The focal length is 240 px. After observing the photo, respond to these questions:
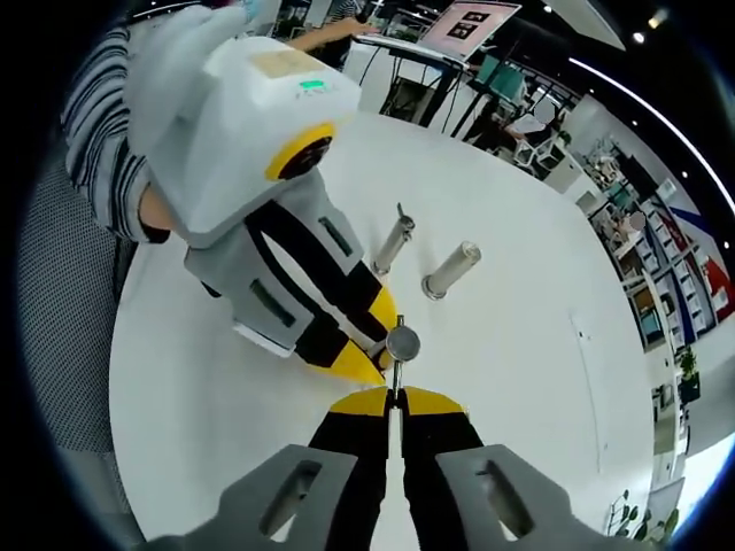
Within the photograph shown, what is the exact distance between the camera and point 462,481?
0.042 metres

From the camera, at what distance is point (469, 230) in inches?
11.91

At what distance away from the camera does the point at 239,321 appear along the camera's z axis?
3.53 inches

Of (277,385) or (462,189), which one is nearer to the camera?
(277,385)

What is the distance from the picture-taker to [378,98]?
149.1cm

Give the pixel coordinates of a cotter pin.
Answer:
(396, 373)

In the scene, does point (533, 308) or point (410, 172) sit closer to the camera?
point (533, 308)

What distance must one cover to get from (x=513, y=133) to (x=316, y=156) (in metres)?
2.417

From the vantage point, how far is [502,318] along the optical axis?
0.802ft

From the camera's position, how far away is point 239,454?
10.9 centimetres

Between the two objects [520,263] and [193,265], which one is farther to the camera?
[520,263]

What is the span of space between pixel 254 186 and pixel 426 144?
432 mm

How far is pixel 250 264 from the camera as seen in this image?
9.4cm

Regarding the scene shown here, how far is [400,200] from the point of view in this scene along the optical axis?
0.931ft

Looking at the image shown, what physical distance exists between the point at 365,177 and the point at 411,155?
0.124m

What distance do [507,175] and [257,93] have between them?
1.940 feet

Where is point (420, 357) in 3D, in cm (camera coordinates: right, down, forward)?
(3.2, 6.3, 19.2)

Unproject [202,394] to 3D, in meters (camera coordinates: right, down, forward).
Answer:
(-0.123, 0.078, 0.120)
